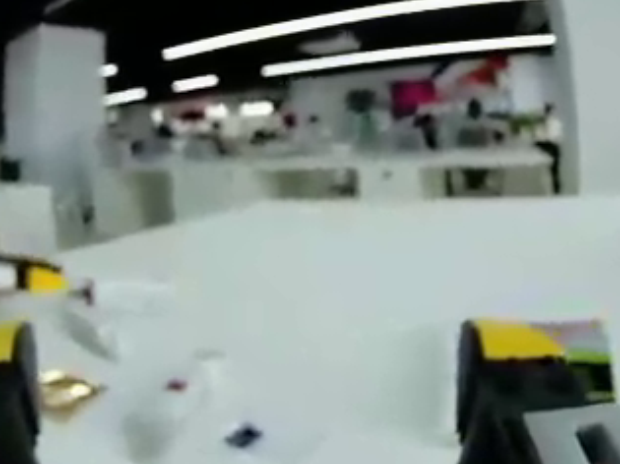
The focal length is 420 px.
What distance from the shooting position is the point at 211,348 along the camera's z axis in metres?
0.404

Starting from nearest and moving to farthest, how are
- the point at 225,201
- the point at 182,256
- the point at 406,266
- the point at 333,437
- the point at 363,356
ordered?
the point at 333,437
the point at 363,356
the point at 406,266
the point at 182,256
the point at 225,201

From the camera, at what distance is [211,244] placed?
0.819 metres

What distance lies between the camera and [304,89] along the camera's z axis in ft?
16.900

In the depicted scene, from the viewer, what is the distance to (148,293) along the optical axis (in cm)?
47.4

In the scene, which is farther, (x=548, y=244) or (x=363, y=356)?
(x=548, y=244)

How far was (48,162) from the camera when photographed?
3788mm

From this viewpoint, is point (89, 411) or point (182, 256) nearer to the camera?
point (89, 411)

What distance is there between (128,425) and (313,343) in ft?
0.653

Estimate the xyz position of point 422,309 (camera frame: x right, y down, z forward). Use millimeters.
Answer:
(129, 92, 467)

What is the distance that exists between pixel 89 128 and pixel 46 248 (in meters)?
2.693

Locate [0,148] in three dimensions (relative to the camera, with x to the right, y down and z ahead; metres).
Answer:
(-3.674, -0.848, 3.949)

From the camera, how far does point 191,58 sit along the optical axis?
5.027 metres

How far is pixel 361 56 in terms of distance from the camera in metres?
5.040

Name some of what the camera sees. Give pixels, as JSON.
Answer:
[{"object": "colourful box", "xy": [587, 358]}]

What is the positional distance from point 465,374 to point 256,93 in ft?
17.661

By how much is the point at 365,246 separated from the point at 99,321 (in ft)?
1.567

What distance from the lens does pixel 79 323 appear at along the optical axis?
1.317 ft
